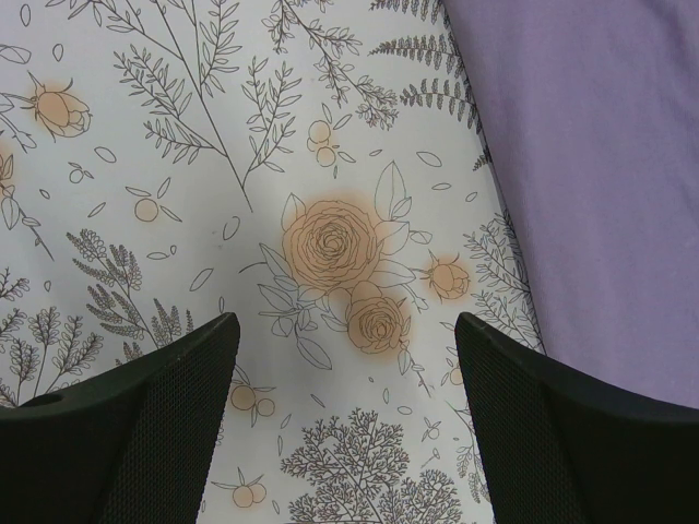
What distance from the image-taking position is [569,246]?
0.204m

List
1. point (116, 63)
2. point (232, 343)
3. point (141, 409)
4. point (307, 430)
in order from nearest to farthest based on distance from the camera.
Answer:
point (141, 409)
point (232, 343)
point (116, 63)
point (307, 430)

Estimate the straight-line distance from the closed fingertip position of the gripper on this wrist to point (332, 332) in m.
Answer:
0.044

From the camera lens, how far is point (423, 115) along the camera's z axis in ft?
0.609

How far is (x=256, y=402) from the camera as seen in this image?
189mm

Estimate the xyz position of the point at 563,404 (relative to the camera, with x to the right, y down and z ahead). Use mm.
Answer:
(37, 24, 75)

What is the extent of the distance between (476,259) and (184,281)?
0.425 feet

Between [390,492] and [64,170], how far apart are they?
0.658ft

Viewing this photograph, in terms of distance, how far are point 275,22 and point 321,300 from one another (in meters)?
0.115

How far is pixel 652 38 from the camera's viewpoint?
192mm

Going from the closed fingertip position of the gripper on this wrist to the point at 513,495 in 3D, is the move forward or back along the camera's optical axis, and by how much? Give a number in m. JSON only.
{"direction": "back", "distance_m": 0.052}

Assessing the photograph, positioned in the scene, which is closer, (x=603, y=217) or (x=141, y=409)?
(x=141, y=409)

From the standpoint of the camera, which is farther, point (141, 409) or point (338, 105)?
point (338, 105)

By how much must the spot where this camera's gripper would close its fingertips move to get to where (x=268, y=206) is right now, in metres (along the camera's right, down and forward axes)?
(-0.033, -0.044, 0.030)

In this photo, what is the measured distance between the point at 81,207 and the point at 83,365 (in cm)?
6.4

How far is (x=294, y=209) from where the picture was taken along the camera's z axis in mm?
181

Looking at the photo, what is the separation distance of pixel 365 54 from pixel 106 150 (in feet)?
0.363

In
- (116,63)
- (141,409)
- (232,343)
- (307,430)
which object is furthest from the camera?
(307,430)

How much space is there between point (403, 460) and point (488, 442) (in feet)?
0.337

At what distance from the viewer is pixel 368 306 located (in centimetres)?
19.3

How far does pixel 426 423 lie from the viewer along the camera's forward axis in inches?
8.09

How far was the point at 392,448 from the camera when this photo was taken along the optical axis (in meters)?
0.204

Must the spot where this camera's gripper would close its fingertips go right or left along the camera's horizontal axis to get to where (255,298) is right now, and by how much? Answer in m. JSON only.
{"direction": "left", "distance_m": 0.039}

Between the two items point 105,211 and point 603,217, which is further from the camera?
point 603,217

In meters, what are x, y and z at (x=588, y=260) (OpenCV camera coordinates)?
(0.116, -0.003, 0.208)

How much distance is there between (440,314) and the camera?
199mm

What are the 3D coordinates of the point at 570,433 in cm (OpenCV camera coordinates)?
(3.7, 2.8, 7.2)
